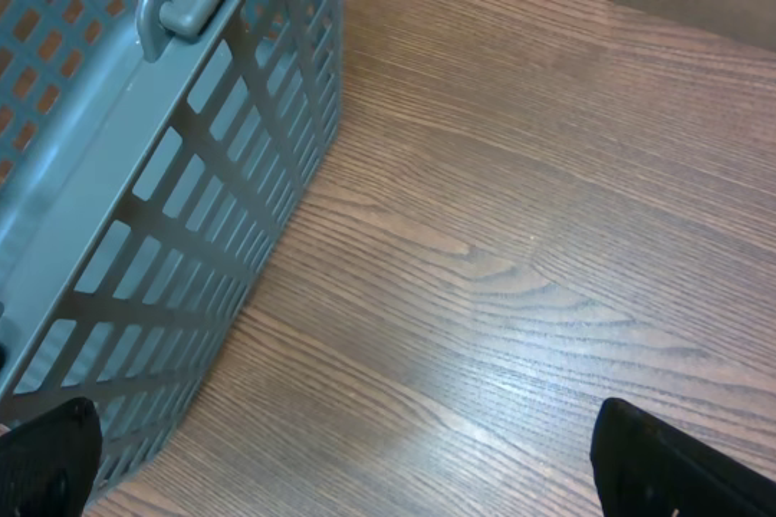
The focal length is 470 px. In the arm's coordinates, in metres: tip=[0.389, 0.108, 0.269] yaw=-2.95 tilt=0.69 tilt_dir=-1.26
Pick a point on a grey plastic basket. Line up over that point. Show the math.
Grey plastic basket: at (102, 142)
Where the gripper would land: (371, 384)
Error right in the image: about -0.068 m
Error up in the image: about 0.072 m
Image right, in the arm's axes = (cos(yaw), sin(yaw)) = (cos(-2.95), sin(-2.95)) = (-0.982, -0.190)
Image up, in the arm's axes = (-sin(yaw), cos(yaw)) = (0.190, -0.982)
Move = error right * image right + error up * image up = -0.068 * (-0.982, -0.190) + 0.072 * (0.190, -0.982) = (0.080, -0.058) m
Goal = tip + move = (0.389, 0.108) + (0.080, -0.058) = (0.469, 0.050) m
Length of the move = sqrt(0.080^2 + (-0.058)^2) = 0.099 m
Lined up before moving (within 0.02 m)? 0.099 >= 0.02, so no
